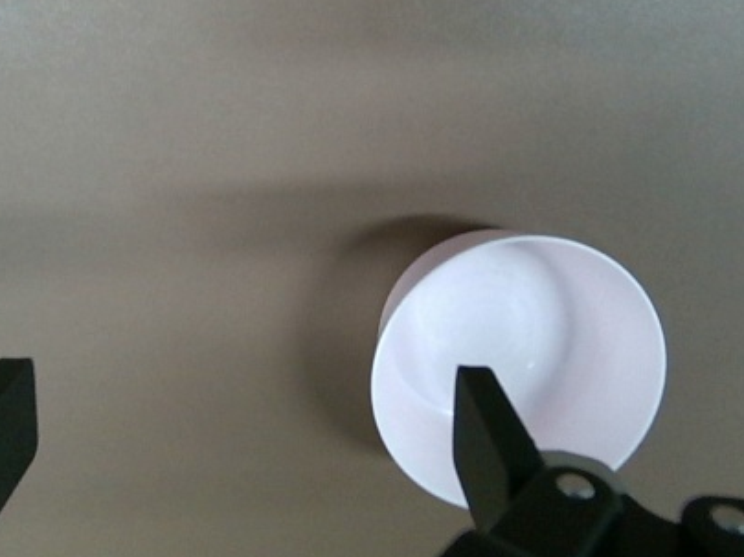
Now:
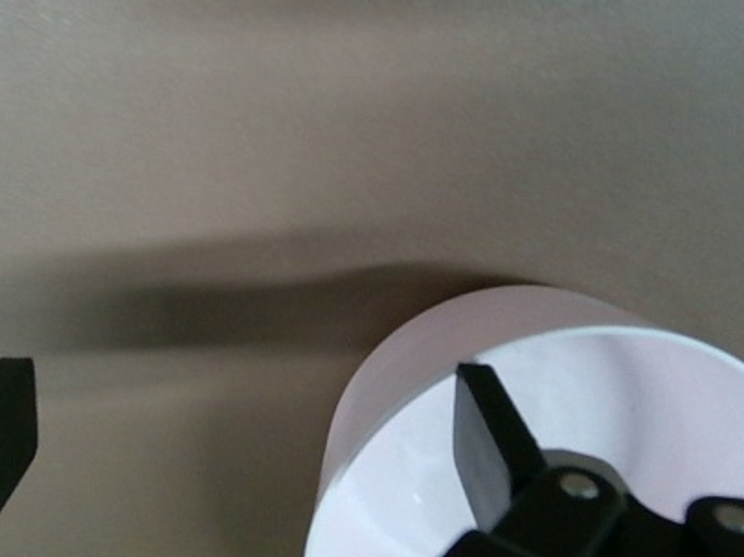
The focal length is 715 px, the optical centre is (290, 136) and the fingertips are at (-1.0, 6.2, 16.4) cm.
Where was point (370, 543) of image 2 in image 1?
[402, 393]
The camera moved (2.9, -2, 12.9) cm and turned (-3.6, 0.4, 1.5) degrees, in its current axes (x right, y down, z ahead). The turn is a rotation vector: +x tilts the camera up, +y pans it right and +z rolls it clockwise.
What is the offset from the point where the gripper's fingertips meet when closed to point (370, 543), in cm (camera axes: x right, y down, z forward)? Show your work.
Same point in image 1: (402, 393)
Lens distortion: small
Without the rotation = (402, 393) rotated by (3.6, -0.4, -1.5) degrees = (401, 340)
Parallax in y = 340 - 543 = -203 px
Pixels from centre = 340 - 136 = 204 px
Depth = (focal length * move down - pixels from centre * move ahead) / parallax = (715 * (-2) - 204 * 12.9) / (-203) = (-1430 - 2631.6) / (-203) = -4061.6 / (-203) = 20.0 cm
Right of the camera = (x - centre x) * depth / focal length = (370 - 290) * 20.0 / 715 = 2.2 cm
Down from the camera = (y - centre y) * depth / focal length = (543 - 136) * 20.0 / 715 = 11.4 cm
From the fingertips = (right, down, depth) - fingertips = (2.2, 11.4, 20.0) - (-1.0, 6.2, 16.4) = (3.2, 5.2, 3.6) cm
If I closed now, would that point be between the fingertips? no
